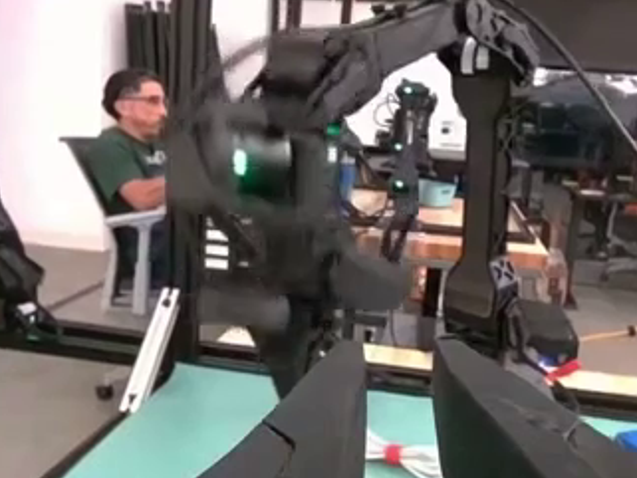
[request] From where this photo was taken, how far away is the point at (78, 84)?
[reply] around 171.4 in
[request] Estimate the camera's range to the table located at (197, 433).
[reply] around 25.7 in
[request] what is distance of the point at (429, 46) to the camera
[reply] around 21.5 in
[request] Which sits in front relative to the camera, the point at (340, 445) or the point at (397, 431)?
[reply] the point at (340, 445)
